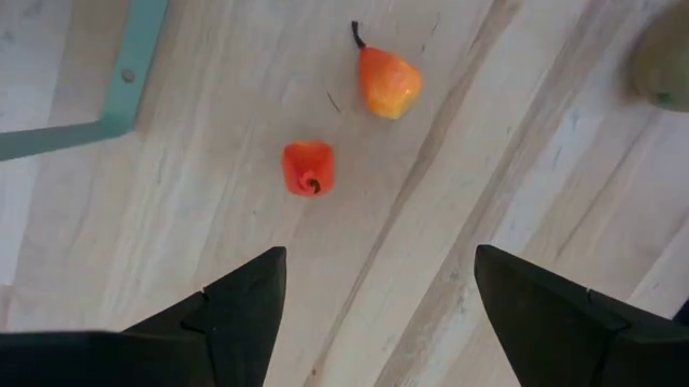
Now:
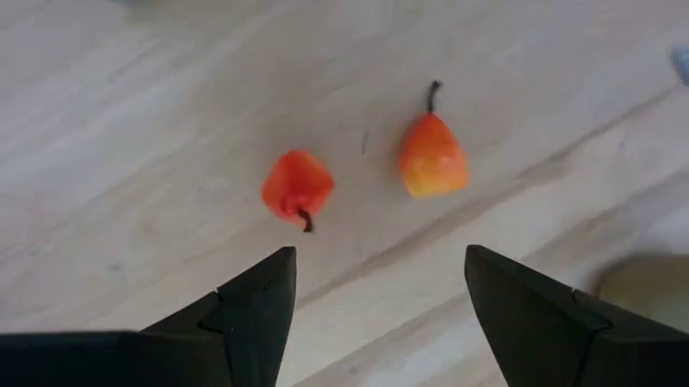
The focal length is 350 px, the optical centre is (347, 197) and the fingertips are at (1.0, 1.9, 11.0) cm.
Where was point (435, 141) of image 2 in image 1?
[378, 67]
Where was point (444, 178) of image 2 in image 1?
[401, 89]
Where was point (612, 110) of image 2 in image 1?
out of view
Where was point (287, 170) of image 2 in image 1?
[290, 160]
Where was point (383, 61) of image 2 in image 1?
[303, 38]
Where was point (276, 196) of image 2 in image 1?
[293, 182]
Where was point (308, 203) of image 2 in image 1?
[316, 174]
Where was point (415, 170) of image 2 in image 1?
[376, 100]
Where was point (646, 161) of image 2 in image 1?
out of view
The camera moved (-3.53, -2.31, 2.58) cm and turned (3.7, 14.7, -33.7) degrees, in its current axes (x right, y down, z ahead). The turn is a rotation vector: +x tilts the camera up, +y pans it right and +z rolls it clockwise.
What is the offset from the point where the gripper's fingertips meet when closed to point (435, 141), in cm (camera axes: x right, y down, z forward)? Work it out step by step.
In image 1: (378, 67)
Lens distortion: small
With the camera's turn undone = (378, 67) rotated by (-3.7, -14.7, 33.7) degrees = (352, 105)
Parallax in x = 352 − 435 = -83 px
Pixels from centre = 352 − 347 = 5 px
Depth = (focal length × move right − pixels from centre × move ahead) / parallax = (350 × (-3.53) − 5 × 2.58) / (-83) = (-1235.5 − 12.9) / (-83) = -1248.4 / (-83) = 15.0 cm
Right of the camera = (x − centre x) × depth / focal length = (435 − 347) × 15.0 / 350 = 3.8 cm
Down from the camera = (y − centre y) × depth / focal length = (141 − 197) × 15.0 / 350 = -2.4 cm
From the fingertips = (right, down, depth) − fingertips = (3.8, -2.4, 15.0) − (1.0, 1.9, 11.0) = (2.8, -4.3, 4.0) cm
Would closing now pinch that exact spot? no
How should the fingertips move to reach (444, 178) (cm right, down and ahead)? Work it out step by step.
In image 1: (401, 89)
Lens distortion: small
With the camera's turn undone = (401, 89) rotated by (-3.7, -14.7, 33.7) degrees = (358, 135)
Parallax in x = 358 − 444 = -86 px
Pixels from centre = 358 − 347 = 11 px
Depth = (focal length × move right − pixels from centre × move ahead) / parallax = (350 × (-3.53) − 11 × 2.58) / (-86) = (-1235.5 − 28.38) / (-86) = -1263.88 / (-86) = 14.7 cm
Right of the camera = (x − centre x) × depth / focal length = (444 − 347) × 14.7 / 350 = 4.1 cm
Down from the camera = (y − centre y) × depth / focal length = (178 − 197) × 14.7 / 350 = -0.8 cm
From the fingertips = (right, down, depth) − fingertips = (4.1, -0.8, 14.7) − (1.0, 1.9, 11.0) = (3.1, -2.7, 3.7) cm
Would closing now pinch that exact spot? no
